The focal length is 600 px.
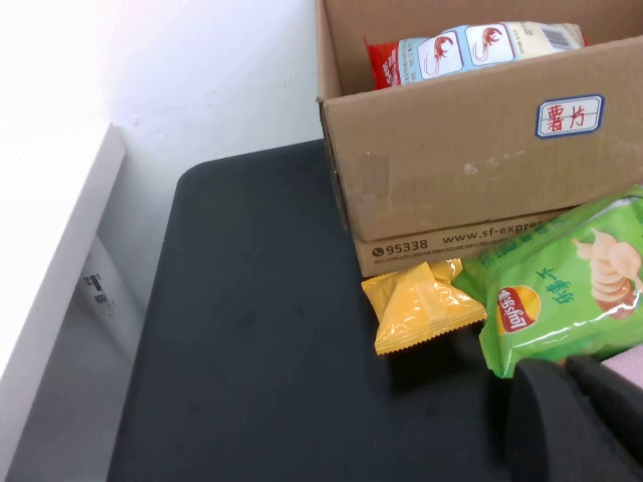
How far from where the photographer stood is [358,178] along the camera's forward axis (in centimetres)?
37.6

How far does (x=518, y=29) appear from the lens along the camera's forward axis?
437 mm

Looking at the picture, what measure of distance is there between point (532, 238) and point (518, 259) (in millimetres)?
21

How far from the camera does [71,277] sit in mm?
471

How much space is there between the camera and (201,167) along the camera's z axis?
2.033 ft

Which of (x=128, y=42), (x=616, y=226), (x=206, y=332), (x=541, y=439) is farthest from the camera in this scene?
(x=128, y=42)

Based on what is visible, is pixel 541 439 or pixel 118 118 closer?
pixel 541 439

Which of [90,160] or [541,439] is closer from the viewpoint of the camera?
[541,439]

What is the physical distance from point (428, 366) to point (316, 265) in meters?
0.128

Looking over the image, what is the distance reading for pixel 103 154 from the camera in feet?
1.884

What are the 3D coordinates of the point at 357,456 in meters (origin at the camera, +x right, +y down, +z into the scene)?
(0.022, 0.117, 0.343)

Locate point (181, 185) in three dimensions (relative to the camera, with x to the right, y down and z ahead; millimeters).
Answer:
(-135, -63, 602)

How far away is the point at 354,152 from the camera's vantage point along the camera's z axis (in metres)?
0.362

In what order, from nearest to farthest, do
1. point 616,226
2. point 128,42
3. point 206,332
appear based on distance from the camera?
point 616,226 < point 206,332 < point 128,42

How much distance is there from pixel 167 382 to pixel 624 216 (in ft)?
0.983

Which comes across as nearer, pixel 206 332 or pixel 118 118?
pixel 206 332

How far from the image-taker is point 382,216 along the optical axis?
0.396 m

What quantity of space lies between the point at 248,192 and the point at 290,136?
93mm

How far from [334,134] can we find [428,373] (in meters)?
0.157

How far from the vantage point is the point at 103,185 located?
0.561 m

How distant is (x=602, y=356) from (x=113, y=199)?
512 millimetres

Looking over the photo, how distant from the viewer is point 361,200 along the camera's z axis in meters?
0.387

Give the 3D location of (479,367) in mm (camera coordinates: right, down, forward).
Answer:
(99, 72, 372)
